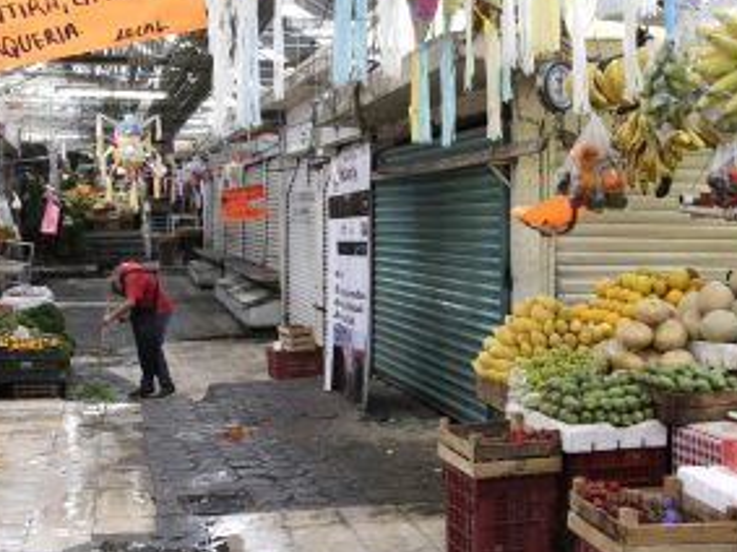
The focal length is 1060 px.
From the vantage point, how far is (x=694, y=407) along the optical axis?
558 cm

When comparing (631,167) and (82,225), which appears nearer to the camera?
(631,167)

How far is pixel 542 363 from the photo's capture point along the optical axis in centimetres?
635

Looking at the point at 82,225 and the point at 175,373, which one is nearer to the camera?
the point at 175,373

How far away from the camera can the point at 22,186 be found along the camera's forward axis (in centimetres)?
4178

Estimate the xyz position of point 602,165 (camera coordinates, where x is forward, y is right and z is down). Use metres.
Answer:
(6.59, 1.46, -0.70)

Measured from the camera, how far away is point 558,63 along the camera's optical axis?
828 cm

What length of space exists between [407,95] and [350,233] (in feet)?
6.24

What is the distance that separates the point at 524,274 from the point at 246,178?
18264 millimetres

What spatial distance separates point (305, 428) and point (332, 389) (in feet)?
6.61

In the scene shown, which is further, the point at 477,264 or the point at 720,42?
the point at 477,264

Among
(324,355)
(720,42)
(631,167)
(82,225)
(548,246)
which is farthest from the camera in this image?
(82,225)

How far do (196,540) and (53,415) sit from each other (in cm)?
526

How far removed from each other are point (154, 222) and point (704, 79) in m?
46.5

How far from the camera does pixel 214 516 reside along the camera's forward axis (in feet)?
26.3

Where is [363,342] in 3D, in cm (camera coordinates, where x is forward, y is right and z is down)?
(1213, -6, 75)

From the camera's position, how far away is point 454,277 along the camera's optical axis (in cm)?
1130

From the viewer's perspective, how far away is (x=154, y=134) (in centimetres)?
3414

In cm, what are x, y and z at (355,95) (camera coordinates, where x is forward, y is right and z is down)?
(1274, -16, -220)

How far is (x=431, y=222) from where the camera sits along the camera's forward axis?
1202cm

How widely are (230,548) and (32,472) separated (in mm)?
2934

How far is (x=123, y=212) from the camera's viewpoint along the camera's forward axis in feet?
139

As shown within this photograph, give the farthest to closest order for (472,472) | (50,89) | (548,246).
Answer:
(50,89), (548,246), (472,472)
